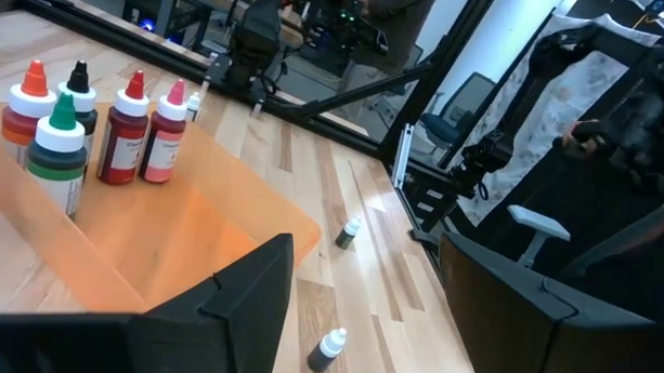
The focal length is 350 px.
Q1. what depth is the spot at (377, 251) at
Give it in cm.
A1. 51.2

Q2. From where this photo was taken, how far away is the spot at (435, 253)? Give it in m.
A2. 0.595

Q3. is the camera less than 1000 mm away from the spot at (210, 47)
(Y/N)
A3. N

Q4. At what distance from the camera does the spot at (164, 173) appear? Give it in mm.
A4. 400

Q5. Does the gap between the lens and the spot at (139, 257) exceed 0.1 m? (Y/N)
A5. Y

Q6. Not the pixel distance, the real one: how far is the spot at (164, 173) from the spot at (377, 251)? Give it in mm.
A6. 301

